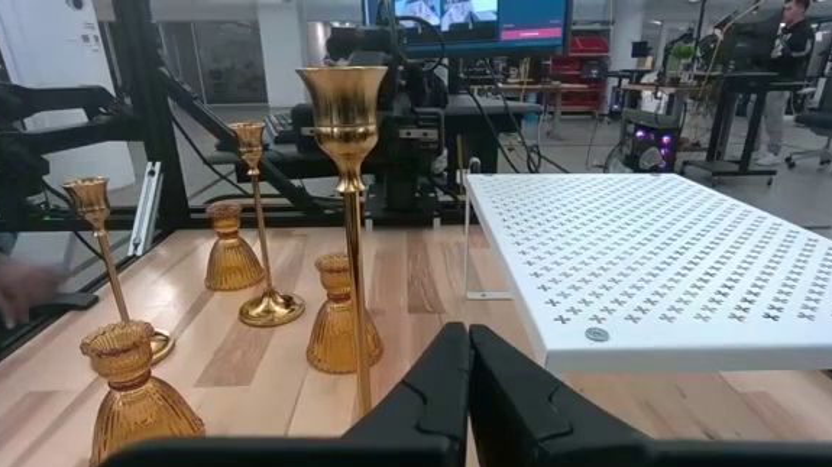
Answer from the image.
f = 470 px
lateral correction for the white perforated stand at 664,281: right
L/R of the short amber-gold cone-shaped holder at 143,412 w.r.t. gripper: left
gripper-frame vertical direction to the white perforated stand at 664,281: down
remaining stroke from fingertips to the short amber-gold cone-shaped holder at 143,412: 145 mm
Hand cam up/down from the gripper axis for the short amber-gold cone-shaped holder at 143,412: down
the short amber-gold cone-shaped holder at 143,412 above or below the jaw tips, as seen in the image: below
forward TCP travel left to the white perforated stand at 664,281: 133 mm
